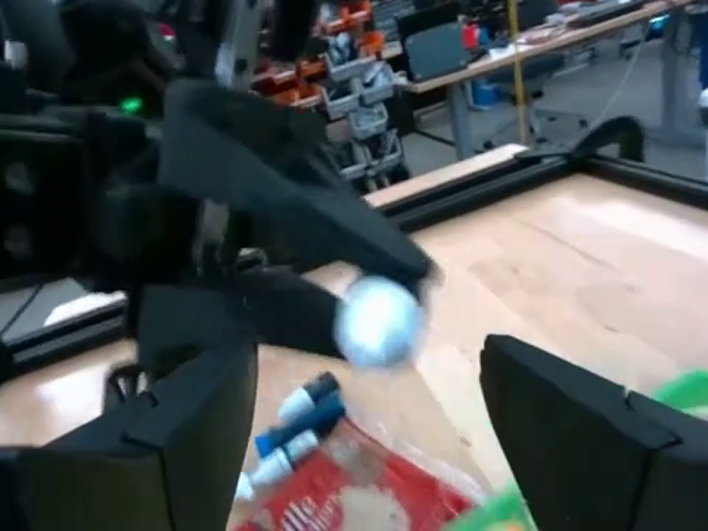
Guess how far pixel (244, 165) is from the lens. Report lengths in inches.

4.8

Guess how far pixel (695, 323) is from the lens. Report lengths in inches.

12.8

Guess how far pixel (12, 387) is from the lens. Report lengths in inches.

19.5

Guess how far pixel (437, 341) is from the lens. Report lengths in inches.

14.9

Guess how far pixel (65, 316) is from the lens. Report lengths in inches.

23.6

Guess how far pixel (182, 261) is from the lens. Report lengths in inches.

6.1

